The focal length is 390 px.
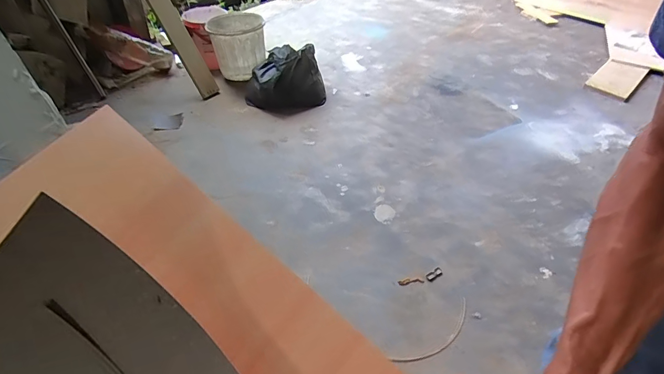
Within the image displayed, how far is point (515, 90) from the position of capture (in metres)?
1.484

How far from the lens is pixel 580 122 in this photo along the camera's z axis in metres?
1.381

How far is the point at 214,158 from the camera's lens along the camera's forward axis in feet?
3.736

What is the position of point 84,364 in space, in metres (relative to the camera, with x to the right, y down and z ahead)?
(-0.207, 0.148, 0.324)

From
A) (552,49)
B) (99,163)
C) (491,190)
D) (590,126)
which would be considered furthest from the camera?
(552,49)

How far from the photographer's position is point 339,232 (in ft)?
3.142

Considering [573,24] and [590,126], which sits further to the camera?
[573,24]

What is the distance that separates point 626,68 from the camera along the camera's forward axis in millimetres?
1585

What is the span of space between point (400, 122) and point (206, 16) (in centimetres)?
78.6

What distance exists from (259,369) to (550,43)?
197.1 centimetres

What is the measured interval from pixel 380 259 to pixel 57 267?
2.233ft

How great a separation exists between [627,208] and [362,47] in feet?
4.967

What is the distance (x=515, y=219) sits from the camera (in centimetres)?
101.5

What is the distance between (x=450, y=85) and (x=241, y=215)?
98.7 cm

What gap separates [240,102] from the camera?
54.11 inches

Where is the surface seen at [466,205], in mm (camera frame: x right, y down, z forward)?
(363, 50, 1045)

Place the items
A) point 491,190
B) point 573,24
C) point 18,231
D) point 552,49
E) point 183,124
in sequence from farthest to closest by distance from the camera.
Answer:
point 573,24 → point 552,49 → point 183,124 → point 491,190 → point 18,231

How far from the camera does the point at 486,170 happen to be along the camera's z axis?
1.156 meters

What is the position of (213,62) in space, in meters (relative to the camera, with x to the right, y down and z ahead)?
(-0.459, -0.483, 1.502)

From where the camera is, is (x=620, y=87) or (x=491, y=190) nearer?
(x=491, y=190)

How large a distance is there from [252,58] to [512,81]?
101.1 cm

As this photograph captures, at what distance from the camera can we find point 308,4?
6.717ft

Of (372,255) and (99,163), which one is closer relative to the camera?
(99,163)
